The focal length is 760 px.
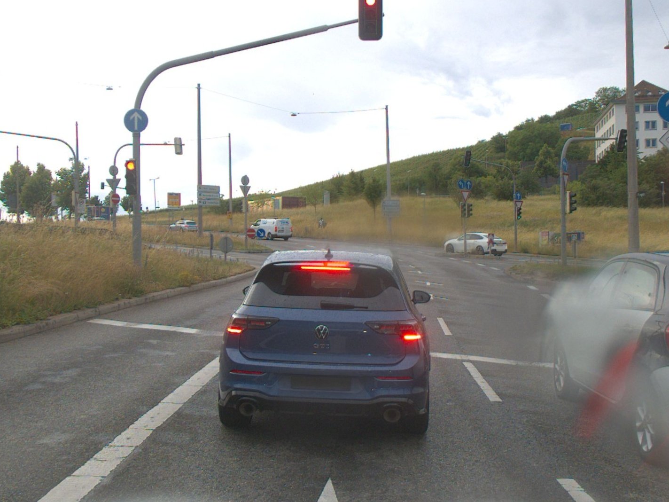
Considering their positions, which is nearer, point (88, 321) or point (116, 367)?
point (116, 367)

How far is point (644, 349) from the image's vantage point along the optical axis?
5.94 m

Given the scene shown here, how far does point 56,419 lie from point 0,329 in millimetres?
5253

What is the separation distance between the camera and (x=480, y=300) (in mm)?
20587

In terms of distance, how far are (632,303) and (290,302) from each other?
2863 millimetres

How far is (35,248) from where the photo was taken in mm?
15234

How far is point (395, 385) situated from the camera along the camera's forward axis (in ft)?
18.7

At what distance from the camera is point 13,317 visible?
11.8 metres

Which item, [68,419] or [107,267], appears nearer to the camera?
[68,419]

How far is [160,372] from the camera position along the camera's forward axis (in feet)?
29.0

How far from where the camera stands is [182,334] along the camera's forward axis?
480 inches

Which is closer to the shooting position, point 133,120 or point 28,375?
point 28,375

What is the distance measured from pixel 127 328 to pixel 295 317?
7.62m

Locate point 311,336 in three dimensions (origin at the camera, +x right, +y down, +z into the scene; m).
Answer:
(-0.17, 0.62, 5.75)

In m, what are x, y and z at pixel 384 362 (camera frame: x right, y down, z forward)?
(0.38, 0.80, 5.75)

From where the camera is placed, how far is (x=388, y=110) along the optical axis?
226 ft

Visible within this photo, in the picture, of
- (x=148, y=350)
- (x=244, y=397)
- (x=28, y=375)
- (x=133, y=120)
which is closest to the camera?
(x=244, y=397)

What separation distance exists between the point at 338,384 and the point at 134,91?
1481cm

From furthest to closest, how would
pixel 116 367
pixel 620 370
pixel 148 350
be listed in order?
pixel 148 350
pixel 116 367
pixel 620 370

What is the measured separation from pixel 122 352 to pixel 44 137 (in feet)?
116

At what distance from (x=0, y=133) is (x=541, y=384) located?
39.2m

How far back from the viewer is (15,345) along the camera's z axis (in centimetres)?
1042

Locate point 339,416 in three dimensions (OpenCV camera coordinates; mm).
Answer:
(40, 1169, 5651)
